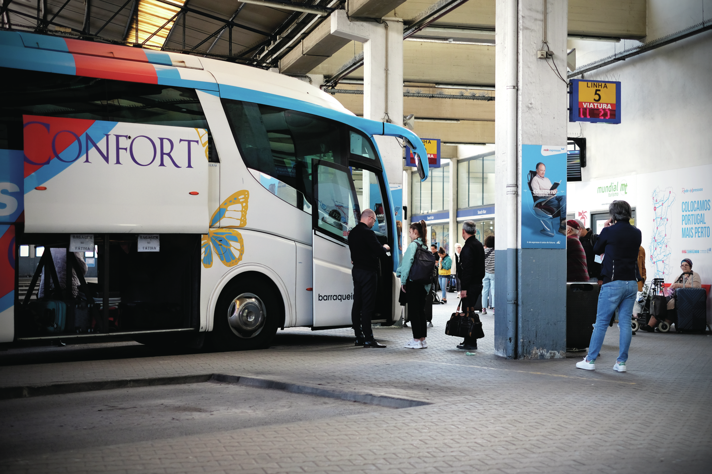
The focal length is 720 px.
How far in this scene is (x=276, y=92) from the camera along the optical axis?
1035 centimetres

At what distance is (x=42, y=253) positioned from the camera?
847cm

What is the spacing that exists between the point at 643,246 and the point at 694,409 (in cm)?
1210

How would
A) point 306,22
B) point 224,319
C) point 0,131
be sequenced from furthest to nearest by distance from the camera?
point 306,22, point 224,319, point 0,131

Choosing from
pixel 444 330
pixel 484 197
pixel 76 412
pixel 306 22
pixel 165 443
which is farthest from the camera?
pixel 484 197

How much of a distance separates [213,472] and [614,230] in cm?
572

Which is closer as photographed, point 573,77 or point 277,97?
point 277,97

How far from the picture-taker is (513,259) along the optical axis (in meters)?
9.45

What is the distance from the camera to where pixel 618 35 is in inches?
691

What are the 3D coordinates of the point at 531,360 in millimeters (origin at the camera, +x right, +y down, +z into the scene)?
(2271, 1596, 9344)

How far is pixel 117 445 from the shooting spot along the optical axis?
4.76m

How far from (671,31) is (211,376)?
14.1m

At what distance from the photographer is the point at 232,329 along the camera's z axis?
9.91 m

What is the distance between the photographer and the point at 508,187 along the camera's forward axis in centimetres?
949

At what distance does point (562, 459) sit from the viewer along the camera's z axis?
4527 mm

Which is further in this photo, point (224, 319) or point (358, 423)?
point (224, 319)

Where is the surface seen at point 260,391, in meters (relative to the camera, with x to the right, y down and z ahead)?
(-0.94, 1.52, 7.09)

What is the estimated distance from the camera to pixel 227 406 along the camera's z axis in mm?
6402

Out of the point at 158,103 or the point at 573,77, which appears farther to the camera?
the point at 573,77

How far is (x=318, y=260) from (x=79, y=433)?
559 centimetres

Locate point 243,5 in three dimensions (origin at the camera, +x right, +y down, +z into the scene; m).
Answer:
(-2.73, -5.63, 17.56)

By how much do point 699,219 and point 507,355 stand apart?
342 inches

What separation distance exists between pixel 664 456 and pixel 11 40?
26.2 ft
